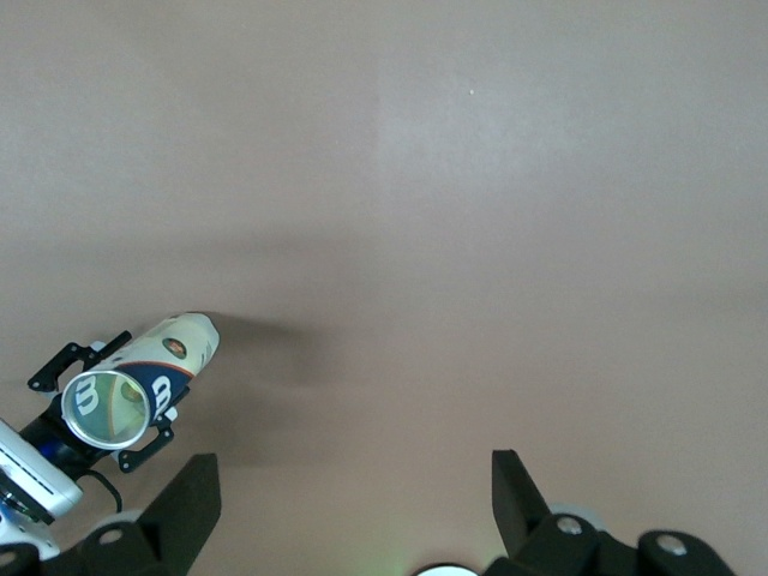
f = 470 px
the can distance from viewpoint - 459 millimeters
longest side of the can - 196 millimeters
